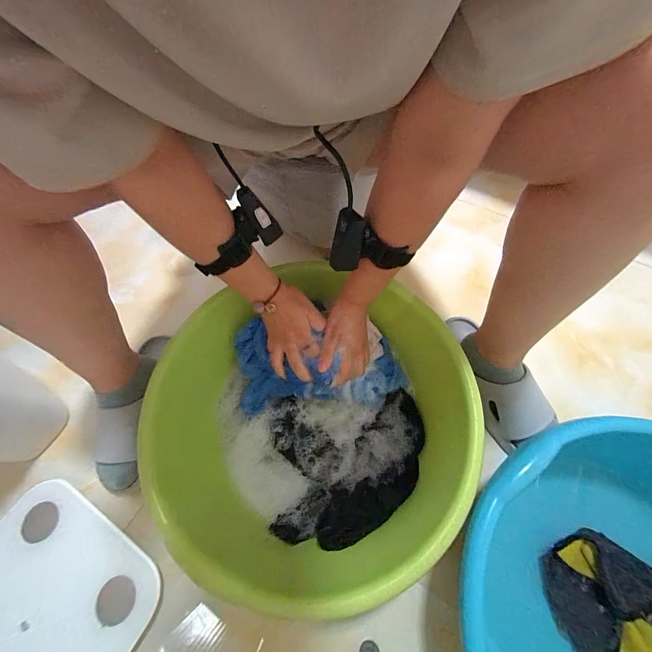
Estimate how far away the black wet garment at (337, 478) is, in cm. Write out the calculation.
Edge pixels: (343, 407), (343, 549)
Physical size ≈ 23.3 cm
Apparent size = 549 − 407 = 142 px
Focal length ≈ 290 px
Depth = focal length × physical size ÷ apparent size = 290 × 23.3 ÷ 142 = 47.6 cm
